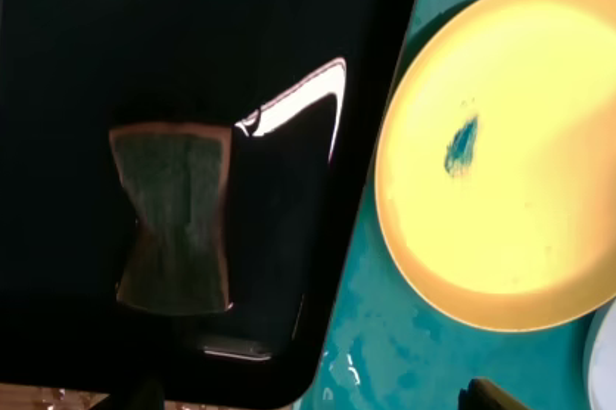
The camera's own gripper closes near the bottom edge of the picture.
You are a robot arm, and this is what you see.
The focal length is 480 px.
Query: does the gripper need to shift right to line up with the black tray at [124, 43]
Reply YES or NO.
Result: NO.
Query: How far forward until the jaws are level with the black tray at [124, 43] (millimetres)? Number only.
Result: 166
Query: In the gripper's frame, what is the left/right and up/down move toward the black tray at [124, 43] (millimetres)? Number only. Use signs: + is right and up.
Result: -88, 52
